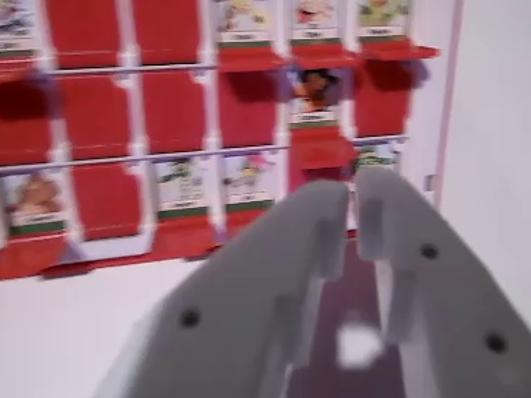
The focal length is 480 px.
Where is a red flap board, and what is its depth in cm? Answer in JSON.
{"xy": [81, 7], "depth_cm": 19.0}
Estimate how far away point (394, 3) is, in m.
0.22
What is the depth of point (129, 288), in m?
0.23
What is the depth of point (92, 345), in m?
0.21
